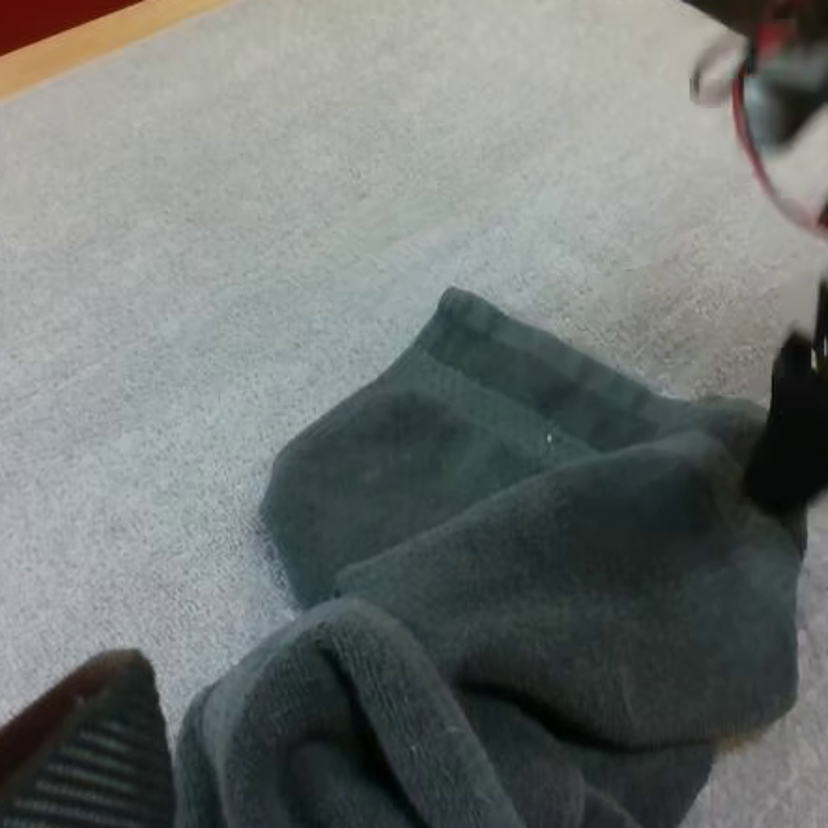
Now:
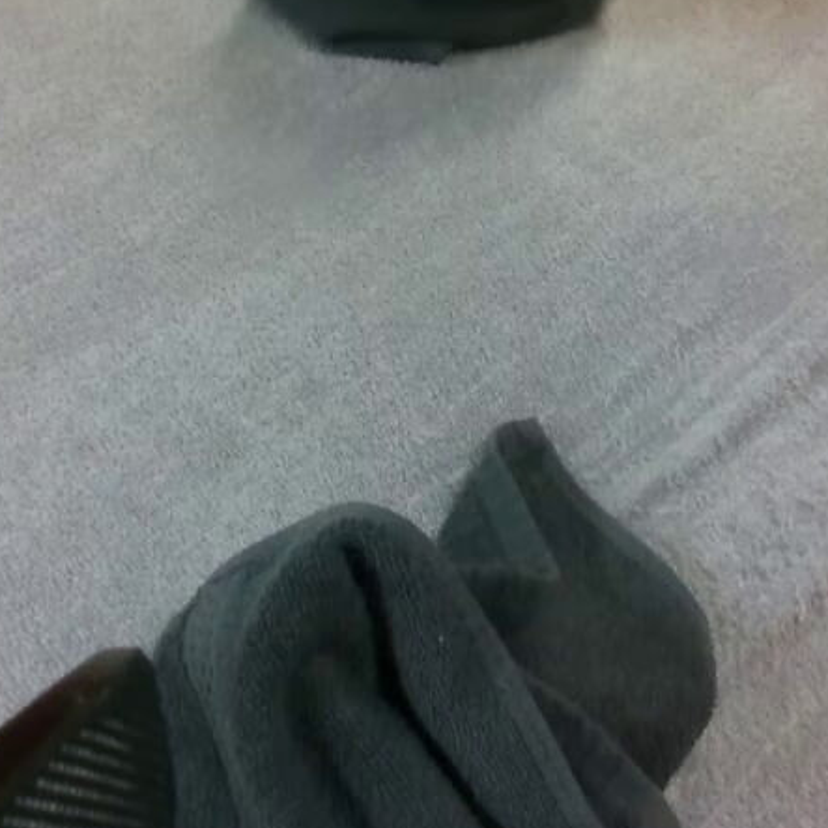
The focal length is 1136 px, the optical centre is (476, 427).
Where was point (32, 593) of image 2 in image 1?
[67, 665]
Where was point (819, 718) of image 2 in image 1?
[821, 773]
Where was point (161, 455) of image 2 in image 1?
[188, 533]
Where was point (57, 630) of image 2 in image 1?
hidden
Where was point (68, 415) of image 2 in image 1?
[101, 499]
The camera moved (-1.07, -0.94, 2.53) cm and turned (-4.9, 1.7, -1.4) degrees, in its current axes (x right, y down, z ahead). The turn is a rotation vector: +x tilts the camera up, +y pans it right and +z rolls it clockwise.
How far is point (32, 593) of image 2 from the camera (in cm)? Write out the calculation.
Same point in image 1: (67, 665)
Lens distortion: small
Without the rotation = (67, 665) rotated by (4.9, -1.7, 1.4) degrees = (30, 557)
Shift in y = 557 - 593 = -36 px
Pixels from centre = 557 - 427 = 130 px
Depth = (focal length * move down - pixels from centre * move ahead) / shift = (1136 * (-0.94) - 130 * 2.53) / (-36) = (-1067.84 - 328.9) / (-36) = -1396.74 / (-36) = 38.8 cm
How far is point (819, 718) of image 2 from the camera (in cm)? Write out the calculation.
Same point in image 1: (821, 773)
Lens distortion: small
Without the rotation = (821, 773) rotated by (4.9, -1.7, 1.4) degrees = (770, 674)
Shift in x = 770 - 819 = -49 px
Pixels from centre = 770 - 476 = 294 px
Depth = (focal length * move right - pixels from centre * move ahead) / shift = (1136 * (-1.07) - 294 * 2.53) / (-49) = (-1215.52 - 743.82) / (-49) = -1959.34 / (-49) = 40.0 cm
